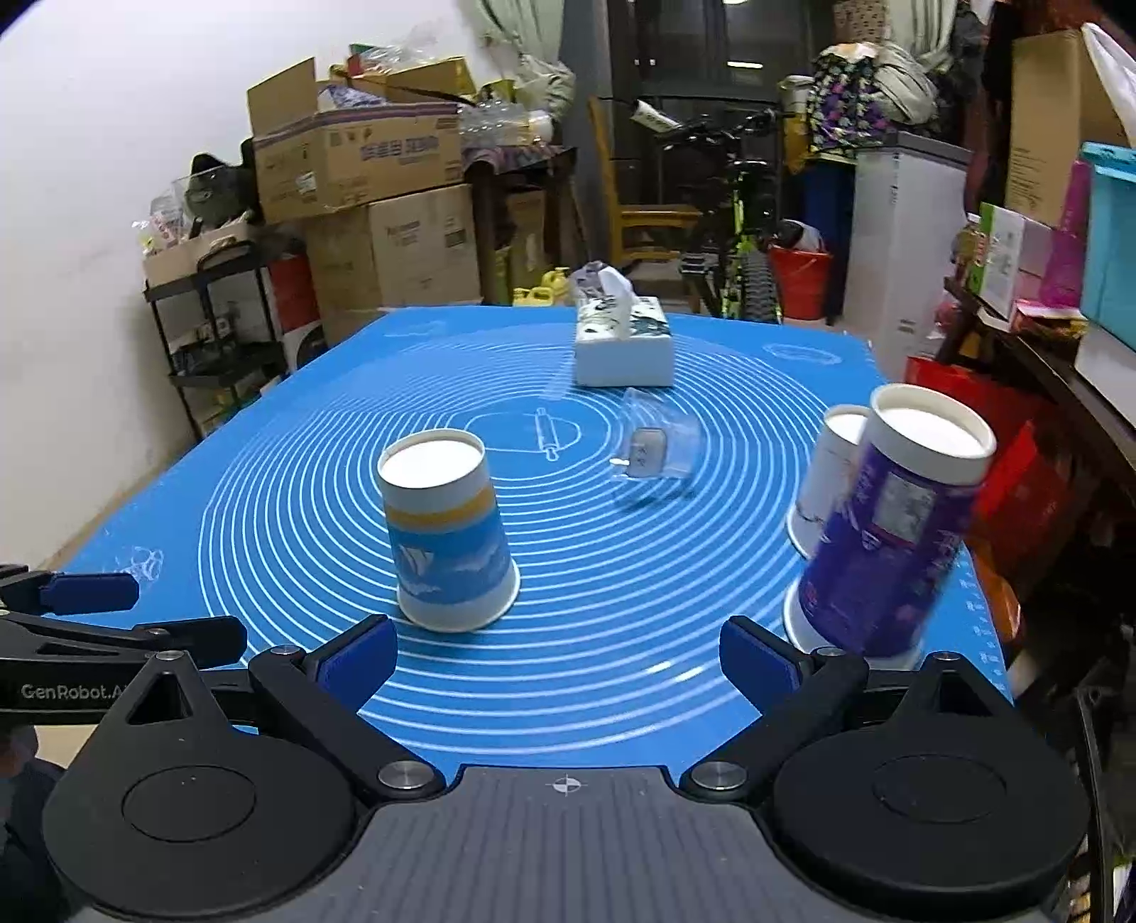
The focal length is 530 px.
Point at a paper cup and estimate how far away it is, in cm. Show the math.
Position in the image: (459, 578)
Endpoints: (433, 429), (465, 631)
Span in the image = √((465 - 433)² + (631 - 429)²) = 205 px
Physical span ≈ 10.0 cm
Depth = focal length × physical span / span in the image = 530 × 10.0 / 205 = 25.9 cm
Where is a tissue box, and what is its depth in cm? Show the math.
Position in the image: (609, 360)
Endpoints: (574, 342), (672, 342)
Span in the image = 672 - 574 = 98 px
Physical span ≈ 8.5 cm
Depth = focal length × physical span / span in the image = 530 × 8.5 / 98 = 46.0 cm
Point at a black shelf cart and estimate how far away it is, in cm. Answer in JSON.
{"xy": [238, 258], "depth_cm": 94.5}
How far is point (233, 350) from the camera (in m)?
1.049
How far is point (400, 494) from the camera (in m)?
0.220
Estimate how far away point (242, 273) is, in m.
1.033
